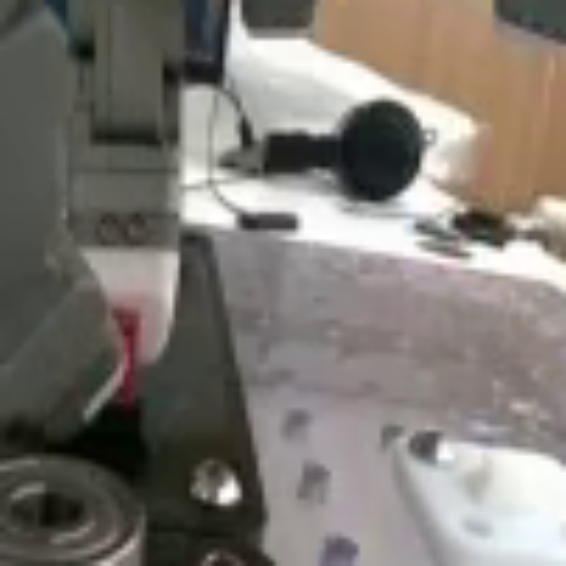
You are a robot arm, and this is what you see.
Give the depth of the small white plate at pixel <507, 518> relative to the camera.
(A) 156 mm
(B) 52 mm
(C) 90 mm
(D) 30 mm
A
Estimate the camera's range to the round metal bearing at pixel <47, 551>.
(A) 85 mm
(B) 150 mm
A
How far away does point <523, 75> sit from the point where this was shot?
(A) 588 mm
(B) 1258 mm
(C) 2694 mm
C
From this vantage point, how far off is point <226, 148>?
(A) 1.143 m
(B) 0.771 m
A
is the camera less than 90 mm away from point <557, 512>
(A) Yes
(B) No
B
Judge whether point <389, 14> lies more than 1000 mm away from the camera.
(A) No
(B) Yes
B
